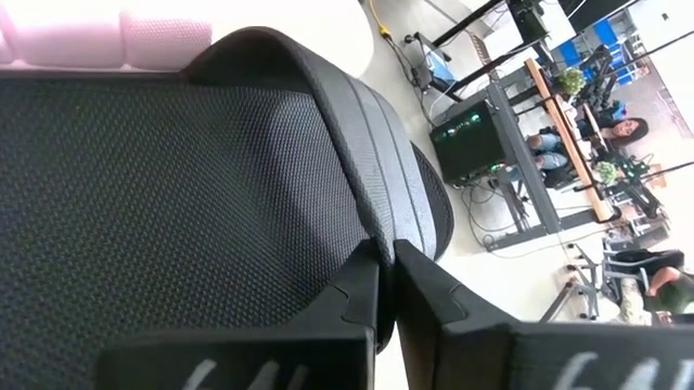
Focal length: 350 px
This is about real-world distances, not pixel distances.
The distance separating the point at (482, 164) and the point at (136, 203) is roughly 2.7 metres.
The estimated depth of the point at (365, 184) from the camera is 0.1 metres.
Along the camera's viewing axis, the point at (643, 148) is 3.1 metres out.
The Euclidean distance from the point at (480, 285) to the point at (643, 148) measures 2.1 metres.
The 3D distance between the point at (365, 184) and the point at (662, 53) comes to 4.8 metres.
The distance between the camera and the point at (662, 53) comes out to 3.5 metres.
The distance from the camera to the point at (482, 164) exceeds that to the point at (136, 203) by 2.5 metres.
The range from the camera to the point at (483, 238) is 2.9 metres.
